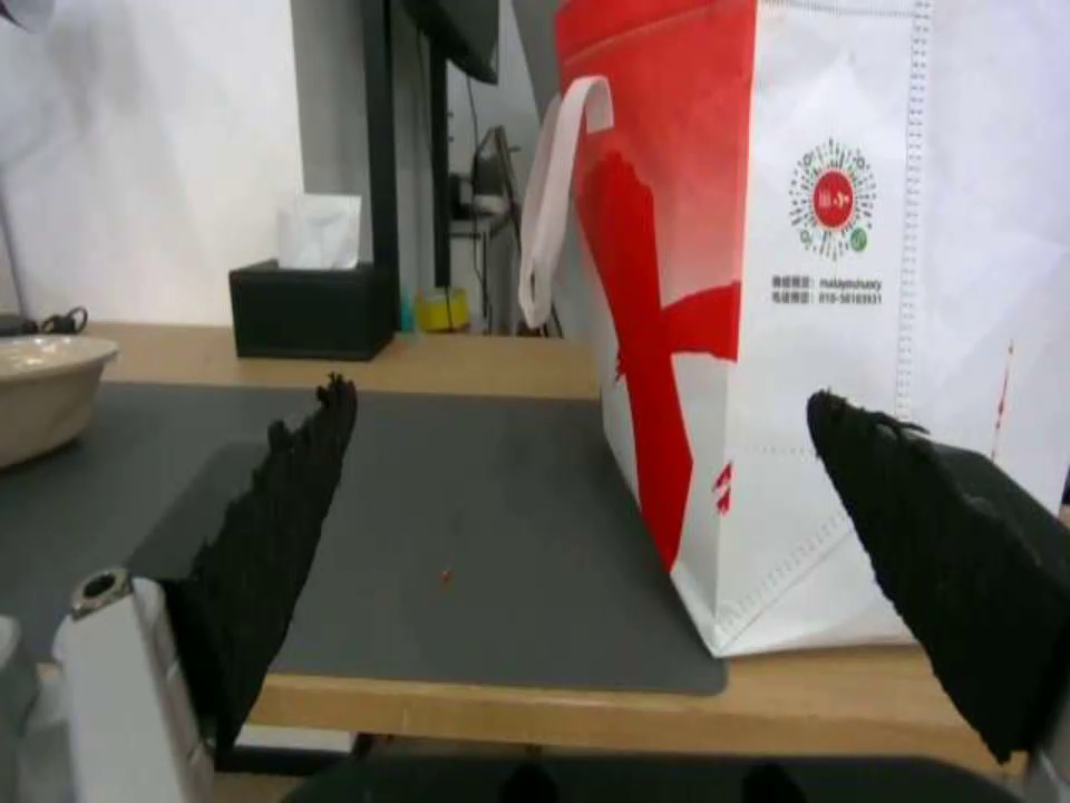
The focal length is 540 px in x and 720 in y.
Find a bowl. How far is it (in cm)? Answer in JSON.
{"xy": [50, 371], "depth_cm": 47.2}
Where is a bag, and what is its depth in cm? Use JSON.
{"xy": [823, 187], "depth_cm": 27.7}
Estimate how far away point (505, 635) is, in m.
0.34
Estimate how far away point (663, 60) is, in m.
0.30
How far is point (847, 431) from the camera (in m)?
0.11
